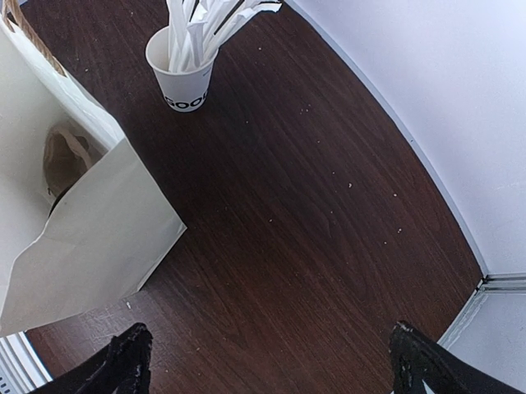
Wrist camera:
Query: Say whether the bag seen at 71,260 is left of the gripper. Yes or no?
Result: yes
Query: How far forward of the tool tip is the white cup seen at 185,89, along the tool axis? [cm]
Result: 28.5 centimeters
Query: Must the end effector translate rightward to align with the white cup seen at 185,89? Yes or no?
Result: no
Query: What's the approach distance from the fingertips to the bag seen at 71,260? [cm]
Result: 2.6 centimeters
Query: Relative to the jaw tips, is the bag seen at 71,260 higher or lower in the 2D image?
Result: higher
